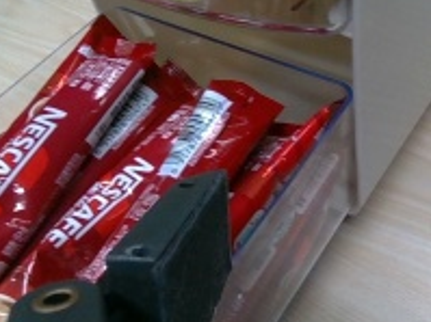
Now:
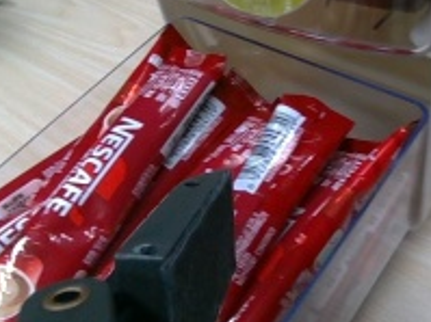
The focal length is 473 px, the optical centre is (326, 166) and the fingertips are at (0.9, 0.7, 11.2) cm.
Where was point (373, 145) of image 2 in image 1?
[298, 127]
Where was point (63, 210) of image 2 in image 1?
out of view
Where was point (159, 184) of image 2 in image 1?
[87, 174]
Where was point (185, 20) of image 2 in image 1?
[118, 11]
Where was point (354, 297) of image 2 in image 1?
[290, 279]
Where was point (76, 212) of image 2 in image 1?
out of view
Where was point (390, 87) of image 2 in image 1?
[315, 69]
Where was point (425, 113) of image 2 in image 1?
[349, 93]
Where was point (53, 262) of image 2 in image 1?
out of view
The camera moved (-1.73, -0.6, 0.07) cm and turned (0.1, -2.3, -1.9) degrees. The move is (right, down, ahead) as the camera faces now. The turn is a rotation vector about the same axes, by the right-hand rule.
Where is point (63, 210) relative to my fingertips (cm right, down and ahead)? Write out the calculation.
Match in image 1: out of view, so can't triangulate
Depth by eye ≈ 13.9 cm
Right of the camera = (x - centre x) * depth / focal length = (63 - 326) * 13.9 / 473 = -7.7 cm
Down from the camera = (y - centre y) * depth / focal length = (210 - 166) * 13.9 / 473 = 1.3 cm
Offset = (right, down, depth) - fingertips = (-7.7, 1.3, 13.9) - (0.9, 0.7, 11.2) = (-8.6, 0.6, 2.7) cm
If I closed now, would that point be between the fingertips? no
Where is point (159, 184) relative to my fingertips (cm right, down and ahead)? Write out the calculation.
Match in image 1: (87, 174)
Lens distortion: small
With the camera's turn undone = (87, 174) rotated by (-0.1, 2.3, 1.9) degrees = (110, 167)
Shift in x = 110 - 159 = -49 px
Pixels from centre = 110 - 326 = -216 px
Depth = (focal length * move right - pixels from centre * move ahead) / shift = (473 * (-1.73) - (-216) * 0.07) / (-49) = (-818.29 - (-15.12)) / (-49) = -803.17 / (-49) = 16.4 cm
Right of the camera = (x - centre x) * depth / focal length = (159 - 326) * 16.4 / 473 = -5.8 cm
Down from the camera = (y - centre y) * depth / focal length = (184 - 166) * 16.4 / 473 = 0.6 cm
Offset = (right, down, depth) - fingertips = (-5.8, 0.6, 16.4) - (0.9, 0.7, 11.2) = (-6.7, -0.1, 5.2) cm
If I closed now, would that point be between the fingertips? no
